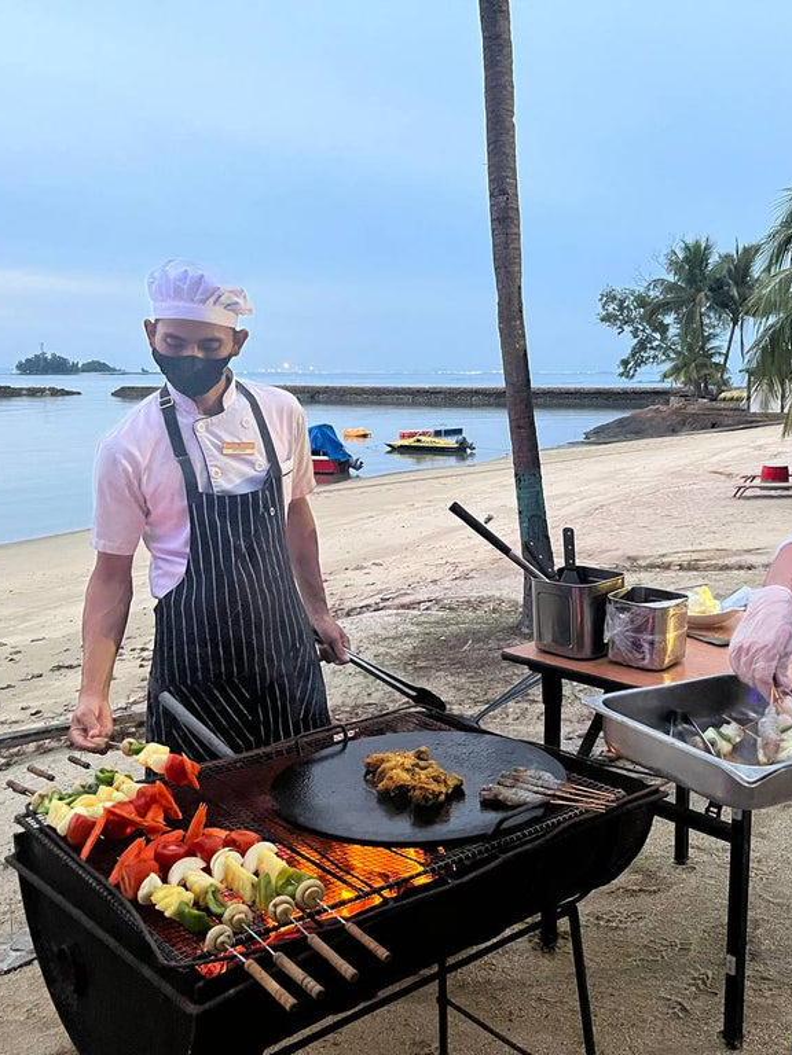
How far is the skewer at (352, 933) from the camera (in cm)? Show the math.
Opposite edges: (319, 907), (390, 959)
Actual size: about 14.8 cm
Apparent size = sqrt((390 - 319)^2 + (959 - 907)^2) = 88 px
Focal length: about 940 px
Distance = focal length * actual size / apparent size = 940 * 14.8 / 88 = 158.1 cm
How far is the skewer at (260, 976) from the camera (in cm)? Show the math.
Opposite edges: (229, 948), (294, 1007)
Actual size: about 13.9 cm
Apparent size = sqrt((294 - 229)^2 + (1007 - 948)^2) = 88 px
Distance = focal length * actual size / apparent size = 940 * 13.9 / 88 = 148.5 cm
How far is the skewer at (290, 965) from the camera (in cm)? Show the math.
Opposite edges: (248, 931), (322, 996)
Actual size: about 15.5 cm
Apparent size = sqrt((322 - 248)^2 + (996 - 931)^2) = 98 px
Distance = focal length * actual size / apparent size = 940 * 15.5 / 98 = 148.7 cm
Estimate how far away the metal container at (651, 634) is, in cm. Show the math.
Opposite edges: (645, 585), (645, 671)
Actual size: about 28.0 cm
Apparent size = 671 - 585 = 86 px
Distance = focal length * actual size / apparent size = 940 * 28.0 / 86 = 306.0 cm
